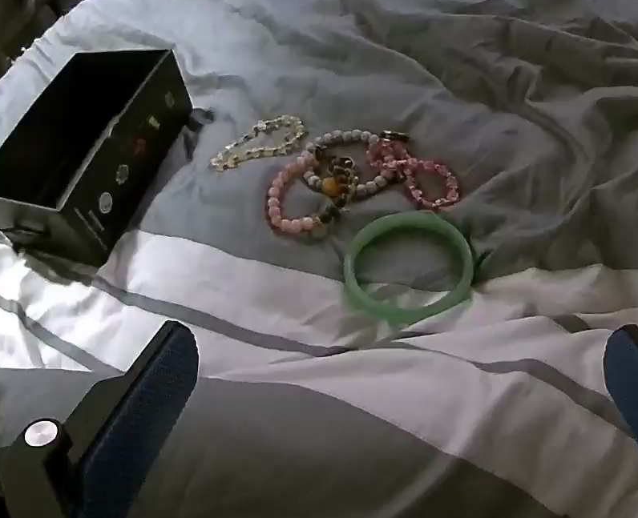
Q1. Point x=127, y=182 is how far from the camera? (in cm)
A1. 35.5 centimetres.

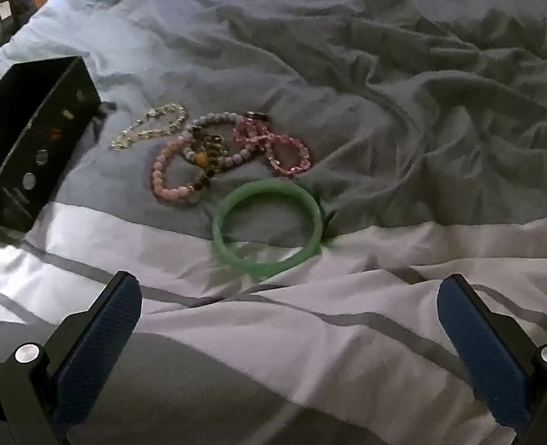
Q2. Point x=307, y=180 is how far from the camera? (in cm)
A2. 26.2 centimetres.

